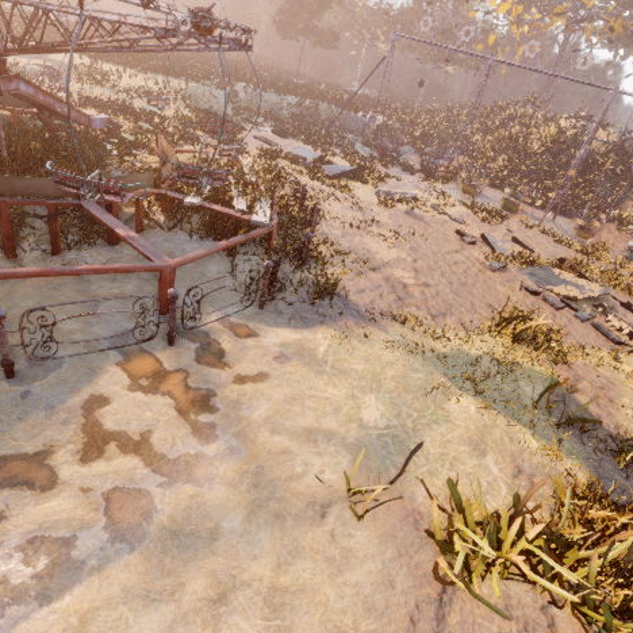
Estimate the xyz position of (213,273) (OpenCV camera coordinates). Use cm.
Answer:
(-203, -83, 875)

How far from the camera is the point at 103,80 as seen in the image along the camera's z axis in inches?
809

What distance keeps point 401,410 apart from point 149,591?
3.92 metres

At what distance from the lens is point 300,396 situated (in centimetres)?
622

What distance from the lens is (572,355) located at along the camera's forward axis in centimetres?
955

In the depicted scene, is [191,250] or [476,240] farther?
[476,240]

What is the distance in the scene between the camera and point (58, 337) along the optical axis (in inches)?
251

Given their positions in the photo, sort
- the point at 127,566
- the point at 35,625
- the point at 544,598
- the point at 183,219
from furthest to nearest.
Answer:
the point at 183,219
the point at 544,598
the point at 127,566
the point at 35,625

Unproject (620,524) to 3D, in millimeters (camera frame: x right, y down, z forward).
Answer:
(3595, 2459, 4831)

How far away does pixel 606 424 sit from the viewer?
7.25m

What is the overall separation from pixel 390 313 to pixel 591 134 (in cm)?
1755

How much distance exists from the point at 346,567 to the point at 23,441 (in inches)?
146

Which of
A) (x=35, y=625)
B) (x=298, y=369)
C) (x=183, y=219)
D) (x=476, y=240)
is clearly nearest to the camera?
(x=35, y=625)

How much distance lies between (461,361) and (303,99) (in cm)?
2874

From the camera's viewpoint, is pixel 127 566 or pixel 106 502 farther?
pixel 106 502

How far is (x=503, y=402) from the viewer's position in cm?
712

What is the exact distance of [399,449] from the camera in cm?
570

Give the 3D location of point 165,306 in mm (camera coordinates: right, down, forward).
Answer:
(-2484, -153, 7344)

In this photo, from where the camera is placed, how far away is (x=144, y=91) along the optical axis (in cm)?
2065

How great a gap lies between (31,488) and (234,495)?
1.97 meters

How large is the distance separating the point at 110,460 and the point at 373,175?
1872 centimetres

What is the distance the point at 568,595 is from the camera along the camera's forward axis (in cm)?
366
